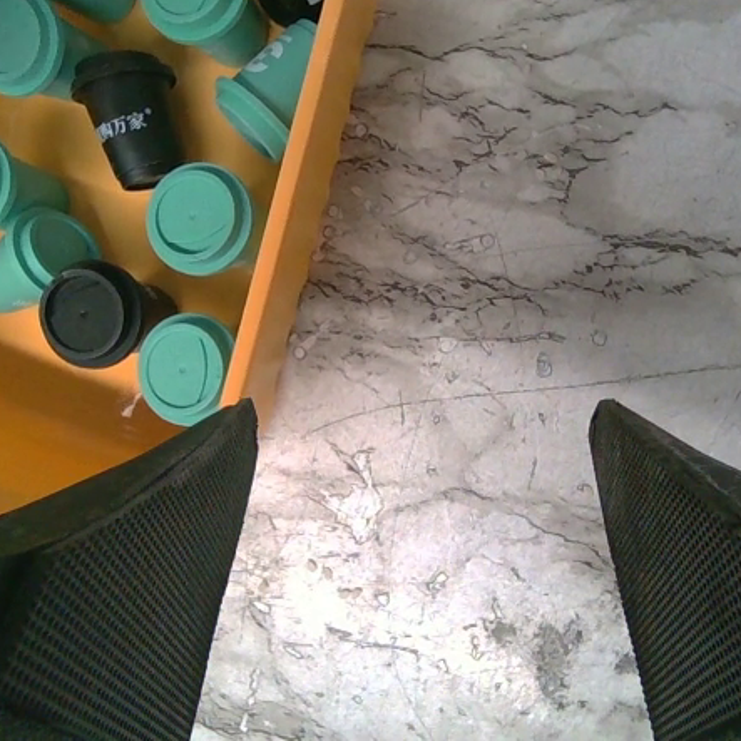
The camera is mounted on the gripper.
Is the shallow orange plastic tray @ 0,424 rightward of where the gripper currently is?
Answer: no
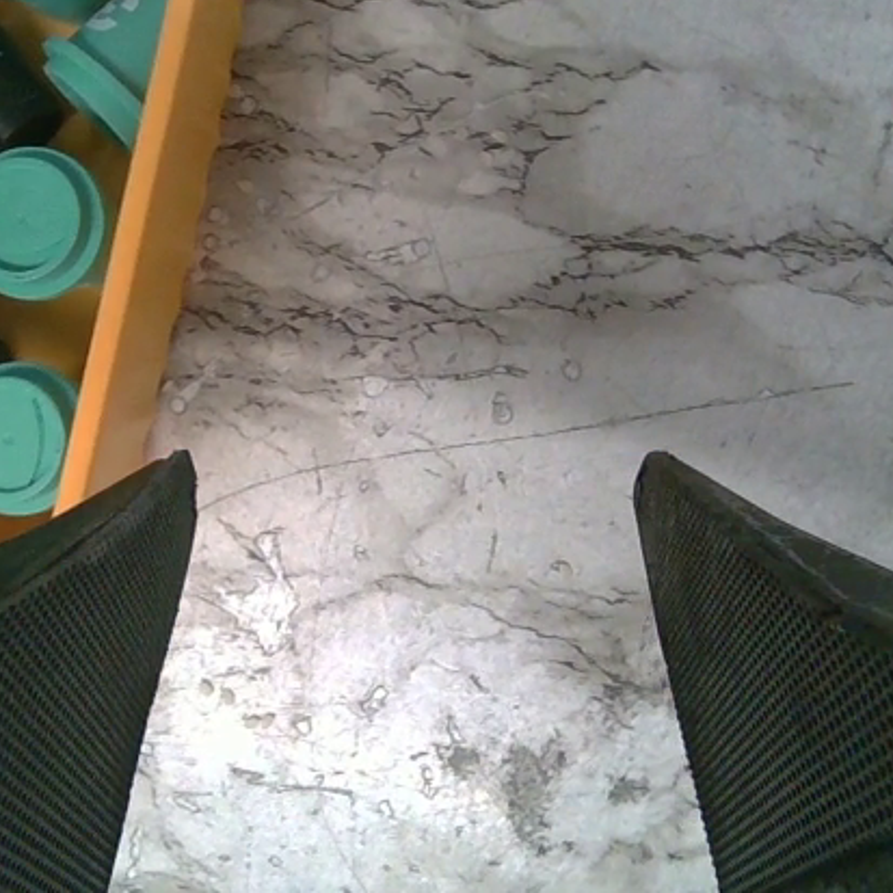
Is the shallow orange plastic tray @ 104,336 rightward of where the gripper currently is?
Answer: no
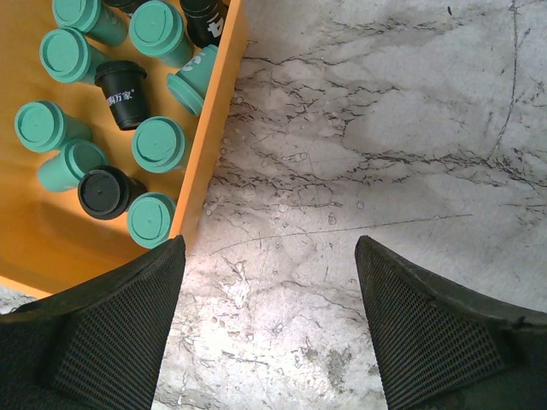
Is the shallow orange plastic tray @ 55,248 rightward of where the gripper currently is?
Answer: no
